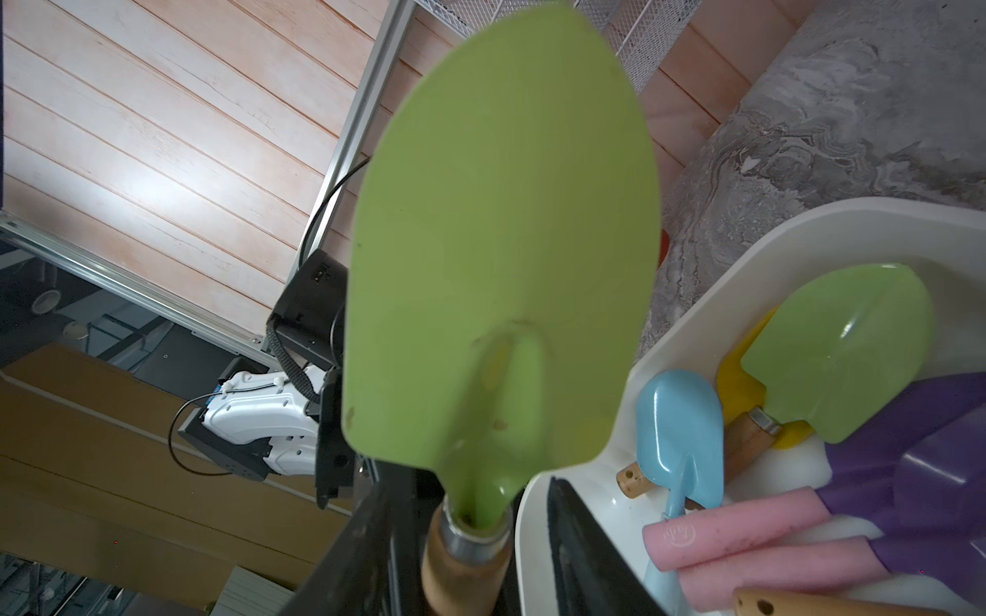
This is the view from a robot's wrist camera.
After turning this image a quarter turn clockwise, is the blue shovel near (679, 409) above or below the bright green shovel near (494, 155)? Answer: Below.
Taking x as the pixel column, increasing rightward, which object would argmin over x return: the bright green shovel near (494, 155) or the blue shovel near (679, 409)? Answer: The bright green shovel.
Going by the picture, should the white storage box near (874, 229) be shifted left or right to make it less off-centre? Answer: Left.
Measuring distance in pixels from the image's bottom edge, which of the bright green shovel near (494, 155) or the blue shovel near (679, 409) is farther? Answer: The bright green shovel.
